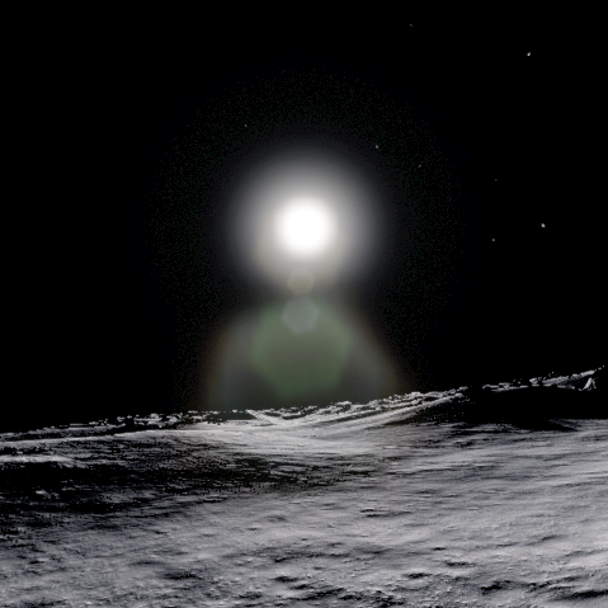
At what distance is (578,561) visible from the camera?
296 inches

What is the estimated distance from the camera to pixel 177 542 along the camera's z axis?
11401 mm

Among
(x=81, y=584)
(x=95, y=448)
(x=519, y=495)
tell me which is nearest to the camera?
(x=81, y=584)

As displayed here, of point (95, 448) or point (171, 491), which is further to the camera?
point (95, 448)

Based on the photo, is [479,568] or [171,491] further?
[171,491]

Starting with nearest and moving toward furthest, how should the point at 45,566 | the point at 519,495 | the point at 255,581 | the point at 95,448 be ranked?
1. the point at 255,581
2. the point at 45,566
3. the point at 519,495
4. the point at 95,448

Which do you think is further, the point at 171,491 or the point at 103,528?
the point at 171,491

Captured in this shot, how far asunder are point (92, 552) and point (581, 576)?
11.6 metres

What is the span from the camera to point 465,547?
8.93 meters

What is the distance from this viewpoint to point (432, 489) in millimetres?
14256

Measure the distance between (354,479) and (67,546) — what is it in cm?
1037

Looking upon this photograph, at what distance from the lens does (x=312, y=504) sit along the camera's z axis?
13.9 meters

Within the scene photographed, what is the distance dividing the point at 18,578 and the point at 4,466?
1380 centimetres

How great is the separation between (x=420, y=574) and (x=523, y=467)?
10374 millimetres

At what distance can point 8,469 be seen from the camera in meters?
20.5

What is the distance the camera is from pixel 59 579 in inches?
381

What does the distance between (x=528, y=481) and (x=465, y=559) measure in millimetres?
7146

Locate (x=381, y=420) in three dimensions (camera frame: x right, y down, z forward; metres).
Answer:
(6.80, 10.56, 35.98)

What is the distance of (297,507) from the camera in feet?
45.0

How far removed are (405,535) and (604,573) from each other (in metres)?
4.46

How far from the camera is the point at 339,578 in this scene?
8.27m

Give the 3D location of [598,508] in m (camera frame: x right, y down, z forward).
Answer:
(7.27, 5.12, 10.16)

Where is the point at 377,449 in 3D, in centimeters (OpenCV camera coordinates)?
(412, 837, 2296)
